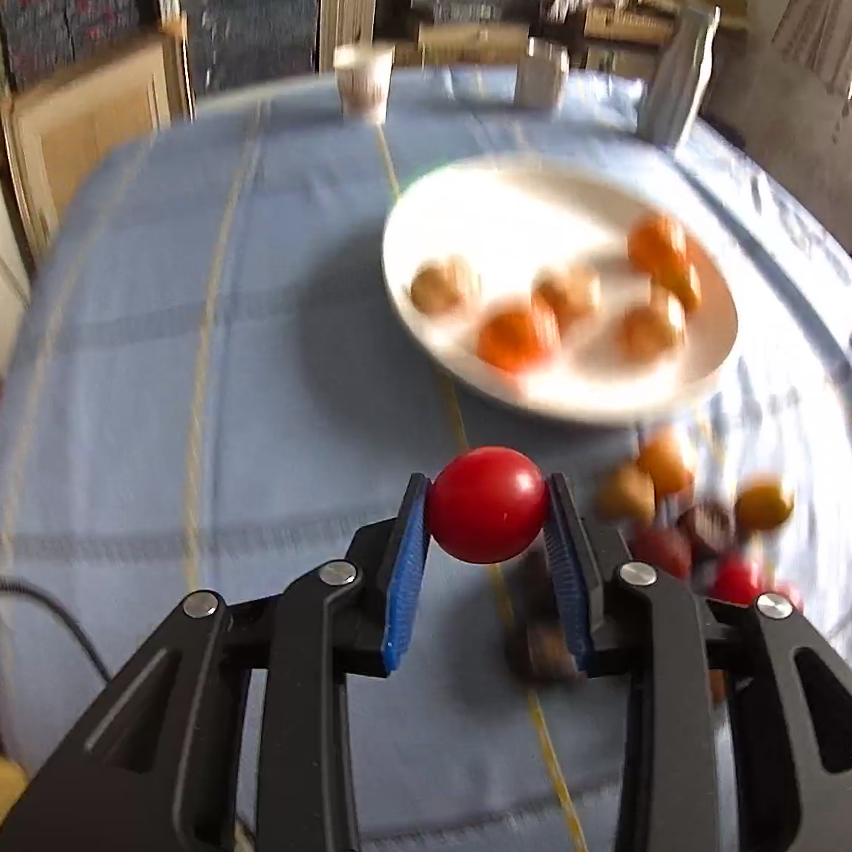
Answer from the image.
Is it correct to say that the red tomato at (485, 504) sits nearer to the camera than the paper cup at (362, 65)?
yes
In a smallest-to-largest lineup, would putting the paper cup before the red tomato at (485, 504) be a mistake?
yes
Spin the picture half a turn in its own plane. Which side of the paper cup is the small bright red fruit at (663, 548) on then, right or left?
left
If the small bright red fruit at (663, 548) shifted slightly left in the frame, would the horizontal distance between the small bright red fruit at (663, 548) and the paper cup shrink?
yes
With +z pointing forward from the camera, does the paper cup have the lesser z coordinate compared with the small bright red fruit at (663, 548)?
no
